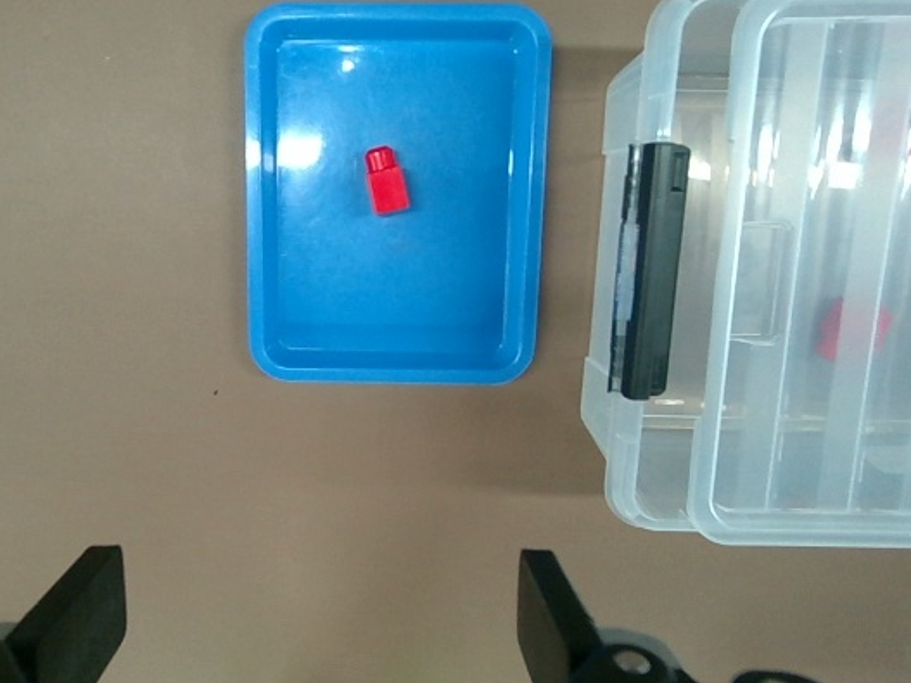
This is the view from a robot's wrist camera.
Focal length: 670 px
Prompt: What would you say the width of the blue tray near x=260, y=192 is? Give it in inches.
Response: approx. 10.5 in

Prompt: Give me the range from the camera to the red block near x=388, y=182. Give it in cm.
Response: approx. 59.3 cm

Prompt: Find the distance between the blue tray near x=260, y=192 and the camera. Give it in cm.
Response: approx. 60.5 cm

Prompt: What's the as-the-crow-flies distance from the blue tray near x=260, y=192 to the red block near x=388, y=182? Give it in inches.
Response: approx. 4.6 in

